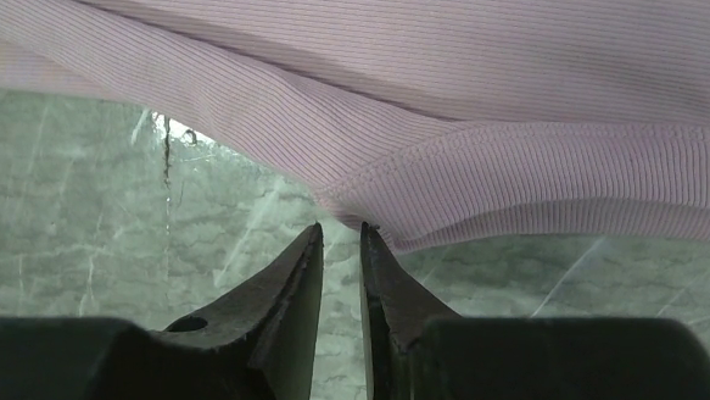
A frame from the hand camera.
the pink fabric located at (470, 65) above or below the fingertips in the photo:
above
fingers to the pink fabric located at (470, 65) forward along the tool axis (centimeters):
4
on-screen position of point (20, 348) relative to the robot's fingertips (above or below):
below
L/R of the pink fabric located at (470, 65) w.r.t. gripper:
right
